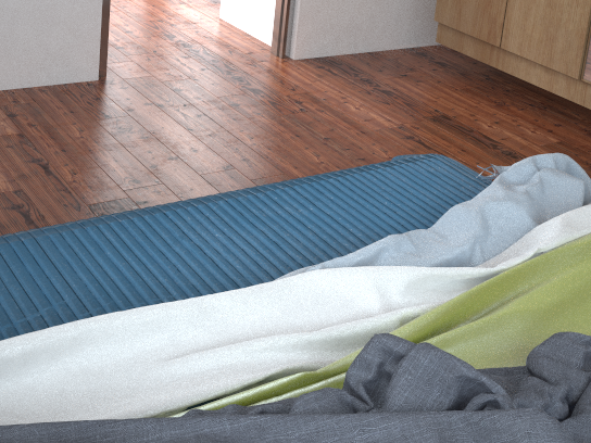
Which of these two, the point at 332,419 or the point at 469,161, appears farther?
the point at 469,161

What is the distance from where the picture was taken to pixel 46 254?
79.0 inches

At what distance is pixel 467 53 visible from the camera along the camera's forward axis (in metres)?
4.24

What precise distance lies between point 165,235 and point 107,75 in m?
1.94

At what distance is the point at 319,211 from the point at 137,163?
41.6 inches

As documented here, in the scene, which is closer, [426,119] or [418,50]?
[426,119]

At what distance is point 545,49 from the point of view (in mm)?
3804

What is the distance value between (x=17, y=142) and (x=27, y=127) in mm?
136

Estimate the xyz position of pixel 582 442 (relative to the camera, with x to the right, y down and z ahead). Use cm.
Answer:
(41, 31, 143)

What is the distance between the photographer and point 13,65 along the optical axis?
3.61 m

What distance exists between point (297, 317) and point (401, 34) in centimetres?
306

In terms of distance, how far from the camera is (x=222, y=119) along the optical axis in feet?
11.7

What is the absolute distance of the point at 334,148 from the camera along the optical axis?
3432mm

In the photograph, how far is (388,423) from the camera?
1365 millimetres

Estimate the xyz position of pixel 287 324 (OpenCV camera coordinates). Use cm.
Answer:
(-1, 18, 179)

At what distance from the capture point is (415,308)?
181 cm

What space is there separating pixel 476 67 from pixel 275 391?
3208 mm

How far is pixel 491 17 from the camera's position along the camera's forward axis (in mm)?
4019

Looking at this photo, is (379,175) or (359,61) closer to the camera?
(379,175)

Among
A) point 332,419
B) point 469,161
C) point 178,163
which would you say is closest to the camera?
point 332,419

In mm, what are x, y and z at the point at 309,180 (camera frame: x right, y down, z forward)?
(34, -103, 2445)

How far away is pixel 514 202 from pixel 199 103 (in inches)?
70.0

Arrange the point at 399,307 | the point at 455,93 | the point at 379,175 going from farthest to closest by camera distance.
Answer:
the point at 455,93, the point at 379,175, the point at 399,307
